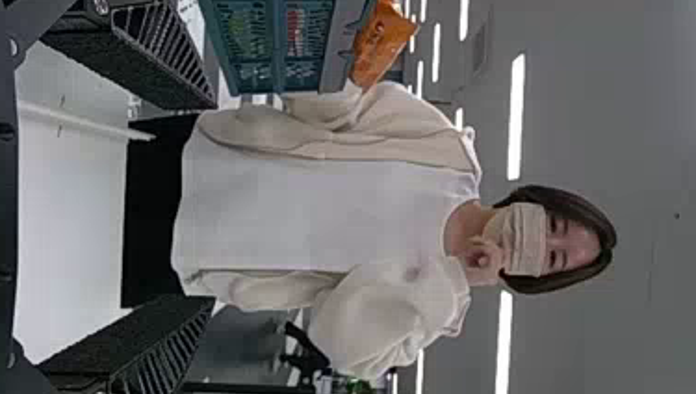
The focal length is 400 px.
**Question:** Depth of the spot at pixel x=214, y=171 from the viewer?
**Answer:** Approximately 72.5 cm

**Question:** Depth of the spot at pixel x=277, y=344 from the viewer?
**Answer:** Approximately 589.5 cm

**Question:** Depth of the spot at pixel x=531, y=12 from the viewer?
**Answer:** Approximately 390.3 cm

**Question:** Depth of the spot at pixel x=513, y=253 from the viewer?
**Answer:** Approximately 70.2 cm

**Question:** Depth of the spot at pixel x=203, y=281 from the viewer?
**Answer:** Approximately 73.2 cm

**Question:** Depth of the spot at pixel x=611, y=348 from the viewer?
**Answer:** Approximately 239.9 cm

